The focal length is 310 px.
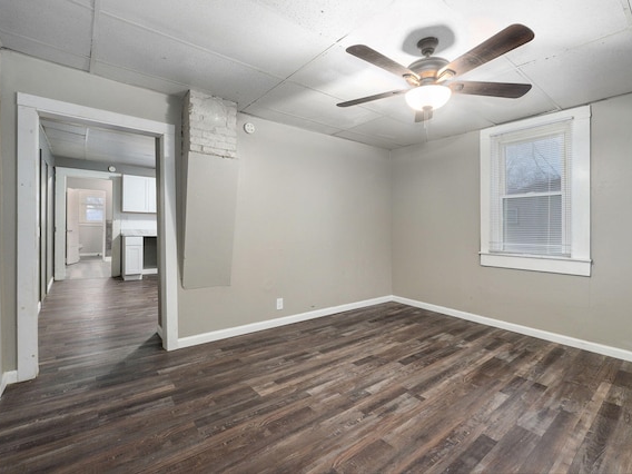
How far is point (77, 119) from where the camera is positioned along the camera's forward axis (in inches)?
105

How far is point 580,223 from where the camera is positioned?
3132 millimetres

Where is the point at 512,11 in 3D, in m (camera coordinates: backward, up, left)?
(-1.84, 1.34, -1.17)

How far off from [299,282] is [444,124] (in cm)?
265

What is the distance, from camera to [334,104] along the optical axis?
3243 millimetres

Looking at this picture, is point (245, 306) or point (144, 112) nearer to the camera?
point (144, 112)

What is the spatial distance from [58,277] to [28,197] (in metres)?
5.56

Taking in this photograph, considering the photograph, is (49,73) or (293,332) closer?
(49,73)

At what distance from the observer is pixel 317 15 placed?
6.26 feet

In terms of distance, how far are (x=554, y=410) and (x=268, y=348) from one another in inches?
91.5

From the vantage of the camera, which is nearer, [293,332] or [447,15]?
[447,15]

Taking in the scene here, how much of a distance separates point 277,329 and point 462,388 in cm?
208

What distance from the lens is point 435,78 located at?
211 cm

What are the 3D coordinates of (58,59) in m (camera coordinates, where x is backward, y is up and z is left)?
(-2.47, 1.38, 2.00)

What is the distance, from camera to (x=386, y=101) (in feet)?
10.3

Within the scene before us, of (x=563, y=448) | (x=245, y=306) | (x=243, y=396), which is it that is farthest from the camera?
(x=245, y=306)

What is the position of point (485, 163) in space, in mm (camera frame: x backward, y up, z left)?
(-3880, 927, -2129)

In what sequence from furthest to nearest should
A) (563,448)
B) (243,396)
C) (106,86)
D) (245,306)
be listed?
(245,306) → (106,86) → (243,396) → (563,448)

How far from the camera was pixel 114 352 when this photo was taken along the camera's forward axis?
3.06 meters

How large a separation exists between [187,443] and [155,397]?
64 cm

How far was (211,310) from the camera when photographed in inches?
132

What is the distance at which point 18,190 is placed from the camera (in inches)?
96.1

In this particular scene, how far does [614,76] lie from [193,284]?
4.19 m
